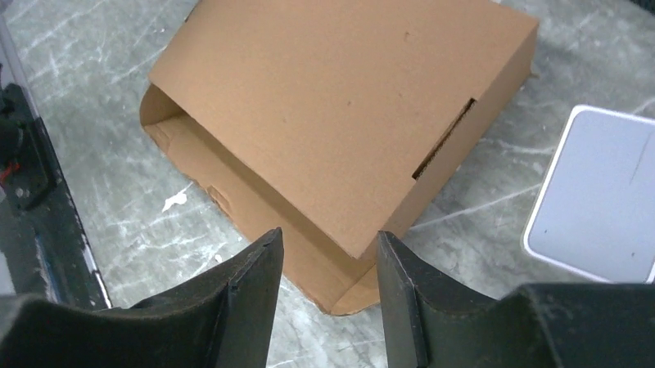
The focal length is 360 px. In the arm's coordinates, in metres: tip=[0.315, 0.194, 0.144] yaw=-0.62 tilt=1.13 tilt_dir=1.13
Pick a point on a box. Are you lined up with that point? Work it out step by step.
Box: pixel (323, 104)
Going straight down, the gripper lands at: (399, 255)
Error right in the picture ≈ -0.035 m
Error up in the picture ≈ 0.101 m
Picture right, in the arm's axes = (cos(yaw), sin(yaw)) = (cos(-0.62), sin(-0.62)) = (0.814, -0.581)
Picture up, in the arm's axes = (-sin(yaw), cos(yaw)) = (0.581, 0.814)
Move = error right × picture right + error up × picture up = -0.035 × (0.814, -0.581) + 0.101 × (0.581, 0.814) = (0.030, 0.103) m
New position = tip + move = (0.315, 0.194) + (0.030, 0.103) = (0.345, 0.297) m
Distance to move = √(0.030² + 0.103²) = 0.107 m
Lined up (within 0.02 m)? 0.107 ≥ 0.02, so no
